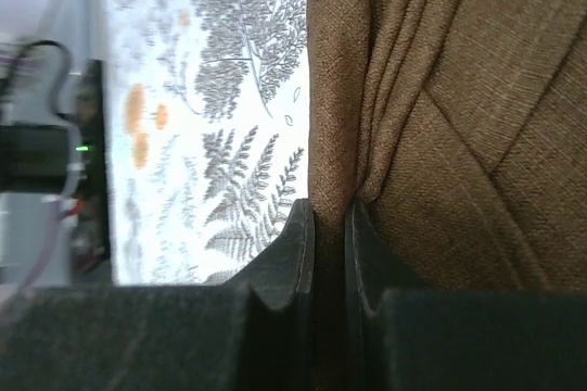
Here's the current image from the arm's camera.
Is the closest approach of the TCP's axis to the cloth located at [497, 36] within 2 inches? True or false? False
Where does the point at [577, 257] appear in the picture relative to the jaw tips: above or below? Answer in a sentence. In the picture, the point at [577, 257] is below the jaw tips.
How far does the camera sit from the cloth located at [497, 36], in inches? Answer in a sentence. From where the picture was taken, the cloth located at [497, 36] is about 4.9 inches away.
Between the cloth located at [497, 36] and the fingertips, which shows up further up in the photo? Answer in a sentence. The cloth located at [497, 36] is further up in the photo.
